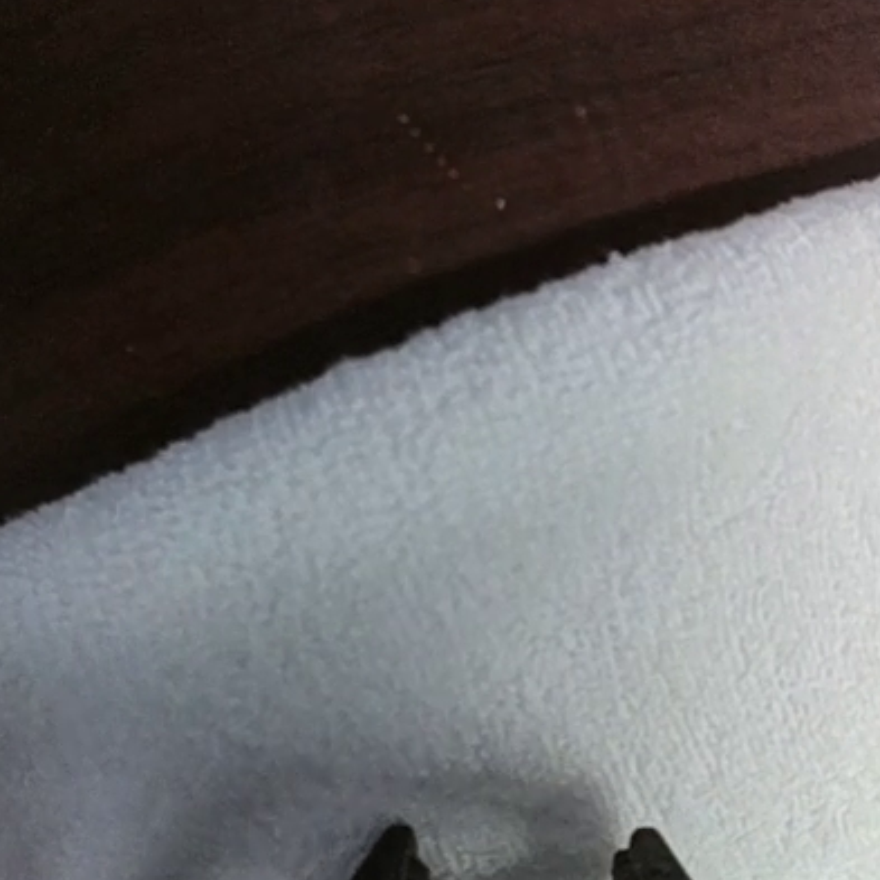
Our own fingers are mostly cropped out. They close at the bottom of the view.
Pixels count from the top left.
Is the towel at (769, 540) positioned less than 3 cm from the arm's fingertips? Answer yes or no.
No
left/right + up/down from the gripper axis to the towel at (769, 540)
Right by 3.5 cm; up by 3.7 cm
